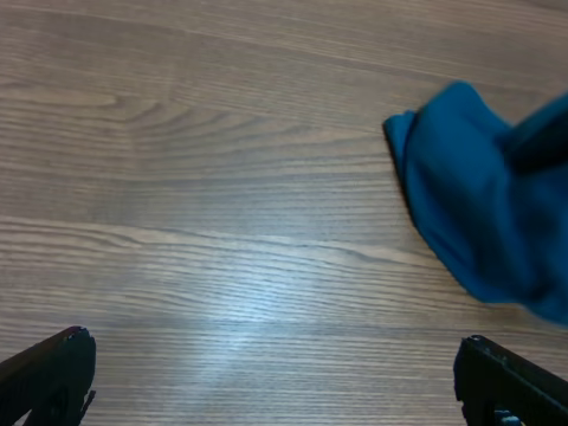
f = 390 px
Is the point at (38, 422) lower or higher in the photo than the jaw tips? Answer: lower
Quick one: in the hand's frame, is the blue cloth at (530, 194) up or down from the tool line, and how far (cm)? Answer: down: 5.8 cm
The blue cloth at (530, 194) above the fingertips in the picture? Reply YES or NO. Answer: YES
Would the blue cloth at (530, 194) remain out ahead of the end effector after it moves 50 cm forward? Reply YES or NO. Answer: NO
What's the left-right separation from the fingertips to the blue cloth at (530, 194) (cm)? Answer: right: 21.8 cm
